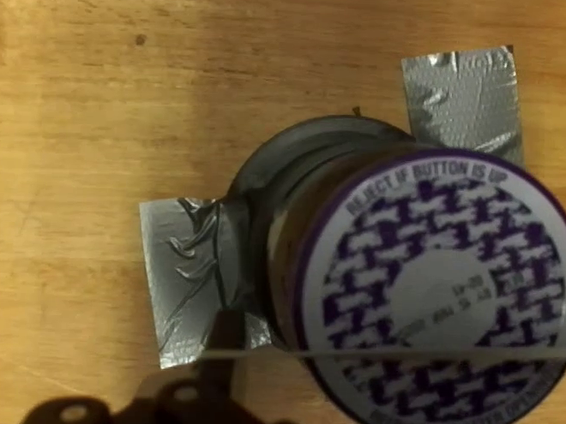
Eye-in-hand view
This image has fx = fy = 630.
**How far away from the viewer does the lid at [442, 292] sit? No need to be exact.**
around 133 millimetres

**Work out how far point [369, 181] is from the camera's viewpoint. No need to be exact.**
around 130 millimetres

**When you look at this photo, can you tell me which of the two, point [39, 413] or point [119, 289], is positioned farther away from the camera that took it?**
point [119, 289]

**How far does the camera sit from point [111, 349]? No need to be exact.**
around 265 millimetres

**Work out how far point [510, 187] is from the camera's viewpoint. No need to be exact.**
around 132 millimetres

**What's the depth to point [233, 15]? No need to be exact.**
around 261 millimetres

